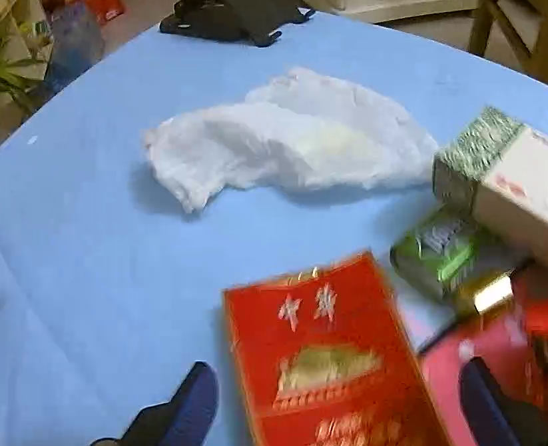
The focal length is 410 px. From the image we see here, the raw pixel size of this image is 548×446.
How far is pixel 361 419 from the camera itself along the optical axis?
0.136 meters

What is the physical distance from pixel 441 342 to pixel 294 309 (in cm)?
6.3

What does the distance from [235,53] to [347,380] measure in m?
0.280

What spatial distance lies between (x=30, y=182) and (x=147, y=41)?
0.196 m

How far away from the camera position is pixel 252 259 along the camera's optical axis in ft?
0.646

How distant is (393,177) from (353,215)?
0.034 meters

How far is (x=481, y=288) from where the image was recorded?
15.1 cm

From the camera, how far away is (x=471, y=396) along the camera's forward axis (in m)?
0.091

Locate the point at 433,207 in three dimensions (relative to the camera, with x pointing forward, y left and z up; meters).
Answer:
(0.196, -0.080, 0.009)

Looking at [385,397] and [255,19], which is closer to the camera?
[385,397]

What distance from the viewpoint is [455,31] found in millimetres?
1185

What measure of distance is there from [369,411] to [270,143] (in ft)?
0.481

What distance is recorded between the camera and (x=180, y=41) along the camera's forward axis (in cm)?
36.8

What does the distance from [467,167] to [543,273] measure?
62mm

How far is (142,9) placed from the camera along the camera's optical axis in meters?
1.773

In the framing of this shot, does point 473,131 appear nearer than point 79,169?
Yes

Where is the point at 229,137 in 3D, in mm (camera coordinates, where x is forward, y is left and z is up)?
(228, 26, 48)

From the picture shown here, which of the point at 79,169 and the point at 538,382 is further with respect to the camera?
the point at 79,169

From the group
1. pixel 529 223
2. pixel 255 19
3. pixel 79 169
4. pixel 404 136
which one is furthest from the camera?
pixel 255 19

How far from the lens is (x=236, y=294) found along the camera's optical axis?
177 millimetres

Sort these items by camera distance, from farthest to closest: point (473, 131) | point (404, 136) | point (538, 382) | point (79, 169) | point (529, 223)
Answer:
point (79, 169)
point (404, 136)
point (473, 131)
point (529, 223)
point (538, 382)

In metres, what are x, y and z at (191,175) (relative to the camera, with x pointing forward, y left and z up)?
(0.221, 0.045, 0.026)

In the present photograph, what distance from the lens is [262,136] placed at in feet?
0.735
